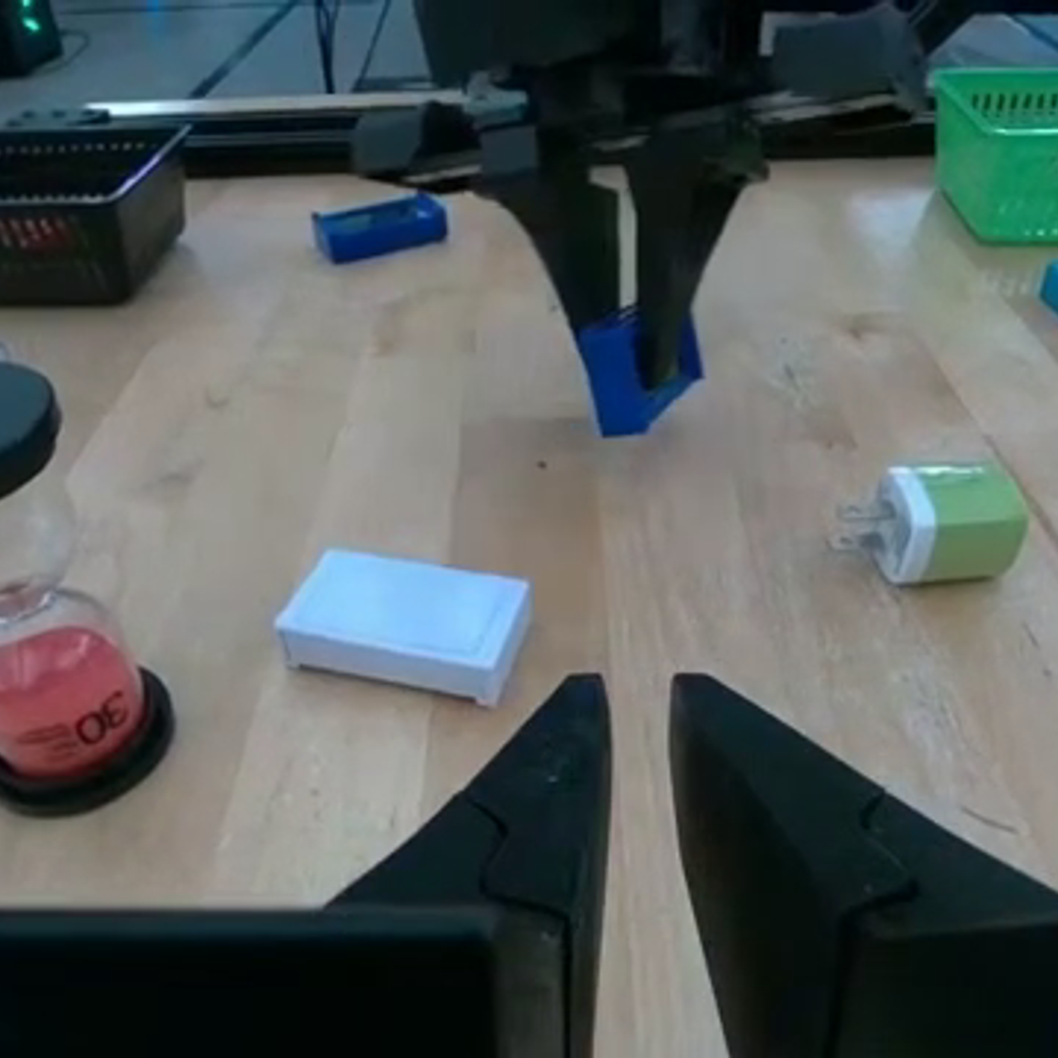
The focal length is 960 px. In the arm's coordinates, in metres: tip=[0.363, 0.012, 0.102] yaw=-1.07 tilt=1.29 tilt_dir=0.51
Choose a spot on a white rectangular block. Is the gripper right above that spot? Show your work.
White rectangular block: pixel (404, 624)
Going straight down, the gripper lands: below the picture
Gap right in the picture ≈ -0.049 m
Gap up in the picture ≈ 0.111 m
Picture right, in the arm's axes = (cos(yaw), sin(yaw)) = (cos(-1.07), sin(-1.07)) = (0.480, -0.877)
Picture up, in the arm's axes = (-sin(yaw), cos(yaw)) = (0.877, 0.480)
Move = gap right · picture right + gap up · picture up = -0.049 · (0.480, -0.877) + 0.111 · (0.877, 0.480) = (0.074, 0.096) m
New position = tip + move = (0.363, 0.012) + (0.074, 0.096) = (0.437, 0.108) m
Distance to move = √(0.074² + 0.096²) = 0.121 m
Lined up (within 0.02 m)? 0.121 ≥ 0.02, so no
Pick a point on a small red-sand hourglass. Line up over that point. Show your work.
Small red-sand hourglass: pixel (7, 589)
Going straight down, the gripper lands: below the picture
Gap right in the picture ≈ -0.124 m
Gap up in the picture ≈ 0.078 m
Picture right, in the arm's axes = (cos(yaw), sin(yaw)) = (cos(-1.07), sin(-1.07)) = (0.480, -0.877)
Picture up, in the arm's axes = (-sin(yaw), cos(yaw)) = (0.877, 0.480)
Move = gap right · picture right + gap up · picture up = -0.124 · (0.480, -0.877) + 0.078 · (0.877, 0.480) = (0.009, 0.146) m
New position = tip + move = (0.363, 0.012) + (0.009, 0.146) = (0.372, 0.158) m
Distance to move = √(0.009² + 0.146²) = 0.146 m
Lined up before the move (within 0.02 m)? 0.146 ≥ 0.02, so no
